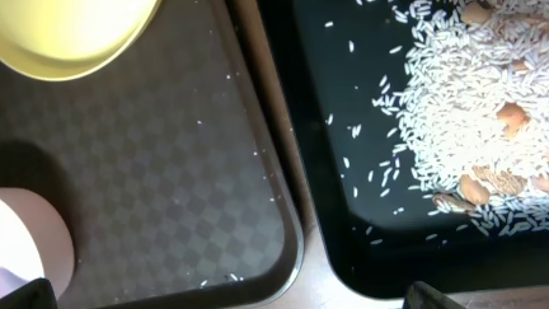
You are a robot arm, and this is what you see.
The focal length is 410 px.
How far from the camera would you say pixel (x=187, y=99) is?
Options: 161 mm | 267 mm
267 mm
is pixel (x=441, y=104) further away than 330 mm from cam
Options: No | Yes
No
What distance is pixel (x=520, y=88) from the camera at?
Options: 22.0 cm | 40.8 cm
22.0 cm
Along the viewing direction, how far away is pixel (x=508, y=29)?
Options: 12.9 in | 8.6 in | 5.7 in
8.6 in
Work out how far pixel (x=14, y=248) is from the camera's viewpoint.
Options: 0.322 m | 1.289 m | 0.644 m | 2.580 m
0.322 m
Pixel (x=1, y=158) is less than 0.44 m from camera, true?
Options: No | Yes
Yes
